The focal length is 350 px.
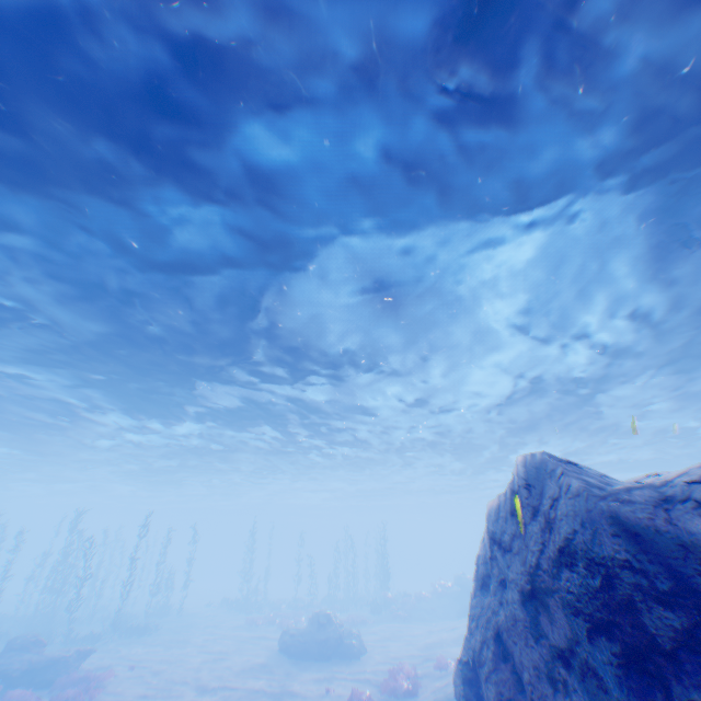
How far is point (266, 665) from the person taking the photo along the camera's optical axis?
18938 mm

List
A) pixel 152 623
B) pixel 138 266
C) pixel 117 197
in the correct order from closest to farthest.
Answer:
pixel 117 197 < pixel 138 266 < pixel 152 623

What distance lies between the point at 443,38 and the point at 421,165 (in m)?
2.16

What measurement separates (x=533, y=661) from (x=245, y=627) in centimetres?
3141

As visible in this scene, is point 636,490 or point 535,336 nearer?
point 636,490

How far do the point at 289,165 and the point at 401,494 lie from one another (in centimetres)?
5248

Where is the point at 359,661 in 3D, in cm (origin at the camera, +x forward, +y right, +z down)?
(1969, 52, 1744)

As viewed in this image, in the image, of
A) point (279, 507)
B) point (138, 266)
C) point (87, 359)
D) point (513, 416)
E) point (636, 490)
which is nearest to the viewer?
point (636, 490)

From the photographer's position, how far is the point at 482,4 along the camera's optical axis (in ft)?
17.4

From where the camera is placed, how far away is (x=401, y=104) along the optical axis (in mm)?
6520

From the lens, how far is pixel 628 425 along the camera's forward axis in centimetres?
2289

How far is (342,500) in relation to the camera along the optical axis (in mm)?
59125

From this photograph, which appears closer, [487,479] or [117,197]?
[117,197]

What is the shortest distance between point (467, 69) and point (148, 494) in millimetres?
65935

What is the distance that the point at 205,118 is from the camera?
22.2 ft

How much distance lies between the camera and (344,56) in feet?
19.3

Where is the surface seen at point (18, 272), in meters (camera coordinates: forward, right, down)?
(10.62, -10.07, -2.37)

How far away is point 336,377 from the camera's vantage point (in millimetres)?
16906

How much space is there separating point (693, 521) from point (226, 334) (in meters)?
13.3

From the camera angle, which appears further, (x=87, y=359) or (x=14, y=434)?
(x=14, y=434)

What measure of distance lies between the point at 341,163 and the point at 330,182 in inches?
20.2

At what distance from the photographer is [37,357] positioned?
15430 mm

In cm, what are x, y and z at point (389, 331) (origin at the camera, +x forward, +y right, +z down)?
(1330, 148, -73)
